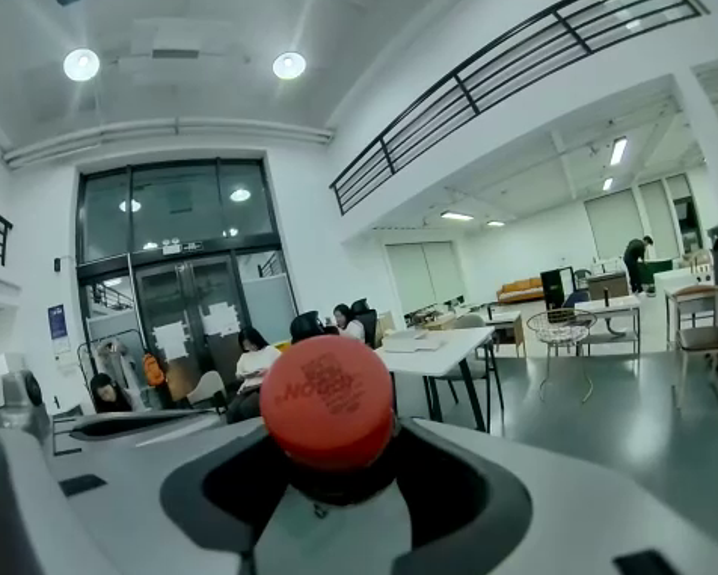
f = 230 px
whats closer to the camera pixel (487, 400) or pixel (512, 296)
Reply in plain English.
Between pixel (487, 400) and pixel (512, 296), the lens is nearest to pixel (487, 400).

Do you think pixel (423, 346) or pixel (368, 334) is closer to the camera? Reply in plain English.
Checking pixel (423, 346) against pixel (368, 334), the one with less depth is pixel (423, 346).

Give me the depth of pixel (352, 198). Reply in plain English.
Along the camera's viewing axis, pixel (352, 198) is 13.9 ft out.

